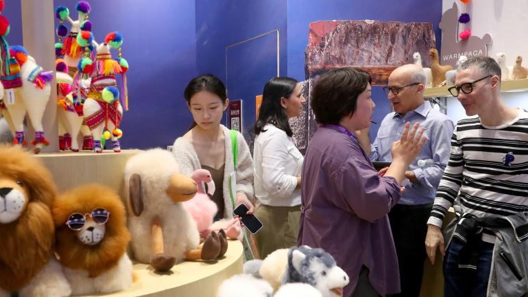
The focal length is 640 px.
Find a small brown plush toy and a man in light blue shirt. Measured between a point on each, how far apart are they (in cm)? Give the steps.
Small brown plush toy: pixel (92, 240), depth ≈ 170.5 cm
Man in light blue shirt: pixel (411, 199), depth ≈ 332.8 cm
Difference in the image plane ≈ 136.2 cm
Depth difference = 332.8 − 170.5 = 162.3 cm
Straight-line distance = √(difference in the image plane² + depth difference²) = √(136.2² + 162.3²) = 211.9 cm
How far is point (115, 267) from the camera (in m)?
1.758
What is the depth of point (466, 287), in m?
2.903
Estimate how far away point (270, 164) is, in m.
3.362
